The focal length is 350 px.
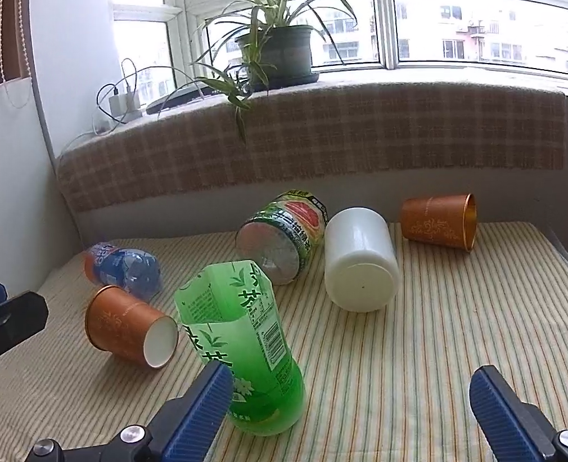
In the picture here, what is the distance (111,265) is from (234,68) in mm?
313

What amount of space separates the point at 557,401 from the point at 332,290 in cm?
22.2

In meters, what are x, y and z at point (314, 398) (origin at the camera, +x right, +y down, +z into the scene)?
(0.021, 0.130, 0.248)

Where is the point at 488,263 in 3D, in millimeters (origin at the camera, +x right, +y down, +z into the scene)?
(236, 34, 350)

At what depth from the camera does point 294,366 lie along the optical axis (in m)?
0.230

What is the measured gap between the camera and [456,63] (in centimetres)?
102.9

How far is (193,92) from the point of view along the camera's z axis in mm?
776

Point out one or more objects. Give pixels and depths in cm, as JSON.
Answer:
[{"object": "striped tablecloth", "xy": [429, 373], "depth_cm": 24.2}, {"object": "potted plant", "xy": [275, 44], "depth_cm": 55.8}, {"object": "white cup", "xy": [359, 267], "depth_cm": 29.6}]

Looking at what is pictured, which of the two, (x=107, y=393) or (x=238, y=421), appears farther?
(x=107, y=393)

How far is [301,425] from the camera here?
0.747ft

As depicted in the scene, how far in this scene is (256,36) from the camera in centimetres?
46.1

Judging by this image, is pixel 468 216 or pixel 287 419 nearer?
pixel 287 419

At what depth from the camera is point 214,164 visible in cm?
54.8

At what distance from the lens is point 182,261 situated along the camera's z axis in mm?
489

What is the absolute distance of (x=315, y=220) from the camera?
0.401 metres

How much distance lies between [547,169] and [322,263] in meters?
0.378

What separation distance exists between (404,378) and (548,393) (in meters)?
0.122

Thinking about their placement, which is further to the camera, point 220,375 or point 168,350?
point 168,350
